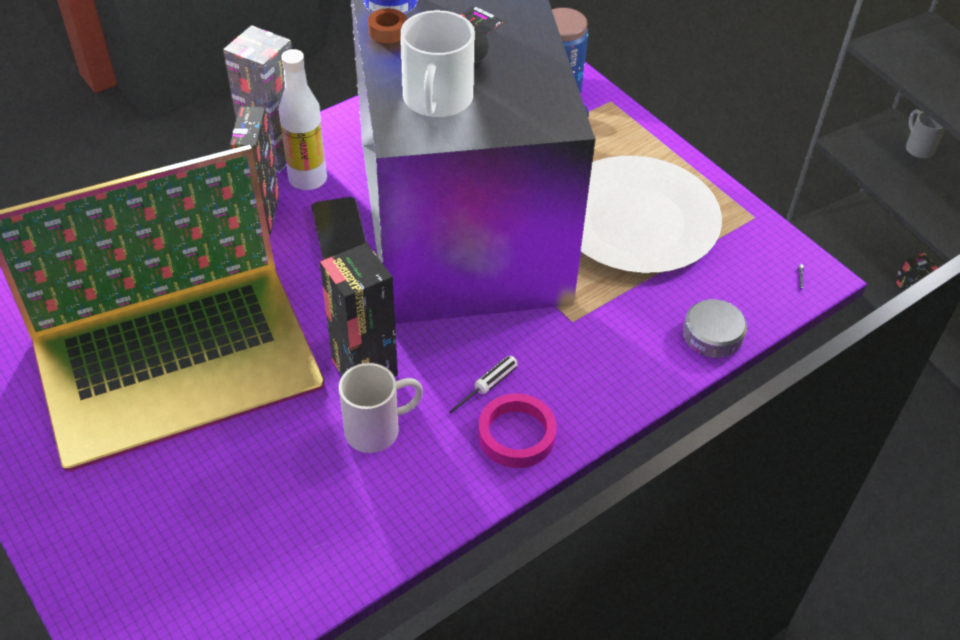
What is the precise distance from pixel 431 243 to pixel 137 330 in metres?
0.431

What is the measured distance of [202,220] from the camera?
1.532 m

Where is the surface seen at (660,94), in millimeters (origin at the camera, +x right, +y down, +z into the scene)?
(548, -685, 3425)

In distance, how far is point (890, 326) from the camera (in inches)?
56.03

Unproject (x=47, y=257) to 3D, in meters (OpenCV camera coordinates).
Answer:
(-0.563, -0.081, 1.469)

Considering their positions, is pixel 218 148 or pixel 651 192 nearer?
pixel 651 192

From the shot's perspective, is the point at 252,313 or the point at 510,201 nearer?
the point at 510,201

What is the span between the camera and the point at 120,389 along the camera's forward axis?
1490 mm

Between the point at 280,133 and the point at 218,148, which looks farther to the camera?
the point at 218,148

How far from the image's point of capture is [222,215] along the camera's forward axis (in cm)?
154.0

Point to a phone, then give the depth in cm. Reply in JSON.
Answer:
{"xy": [338, 225], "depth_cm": 170.1}

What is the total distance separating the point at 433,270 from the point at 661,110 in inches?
80.09

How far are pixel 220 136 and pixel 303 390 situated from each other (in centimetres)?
193.5

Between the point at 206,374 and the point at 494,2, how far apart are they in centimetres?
64.4

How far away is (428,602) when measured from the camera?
7.655ft

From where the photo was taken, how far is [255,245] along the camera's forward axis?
5.239 ft

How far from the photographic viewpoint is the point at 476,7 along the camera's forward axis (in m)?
1.552

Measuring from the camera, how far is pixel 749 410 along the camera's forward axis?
4.285 ft
